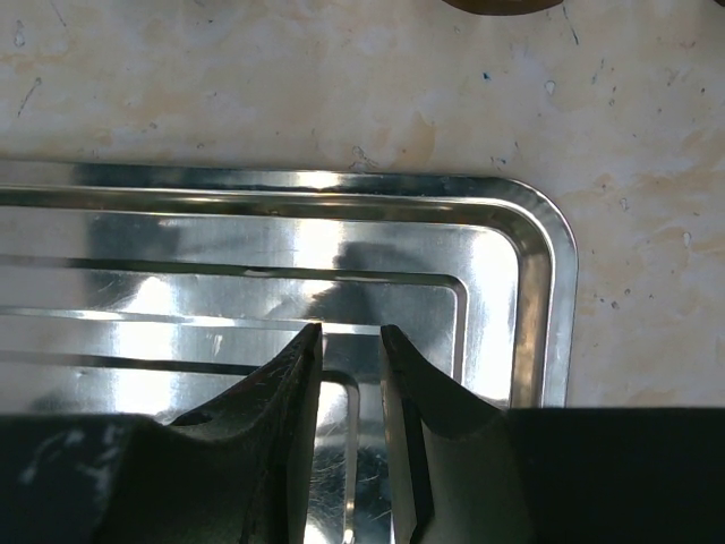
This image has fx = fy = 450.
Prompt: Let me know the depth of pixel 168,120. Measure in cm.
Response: 18.6 cm.

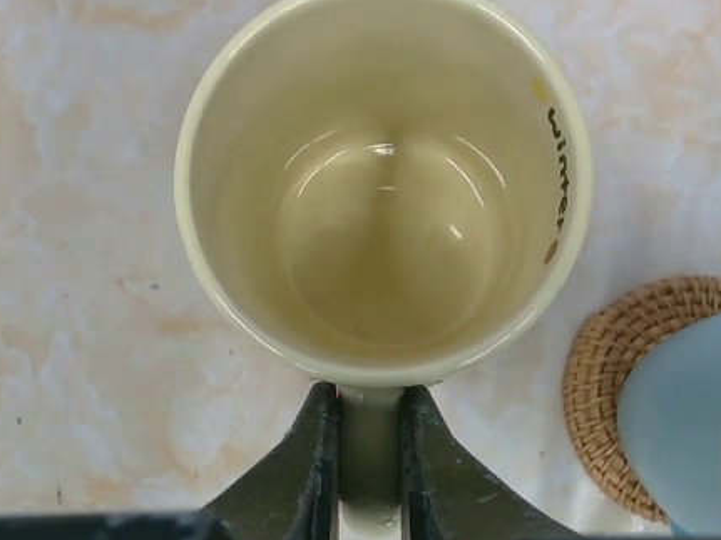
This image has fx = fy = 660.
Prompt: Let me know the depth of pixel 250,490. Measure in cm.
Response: 8.6 cm.

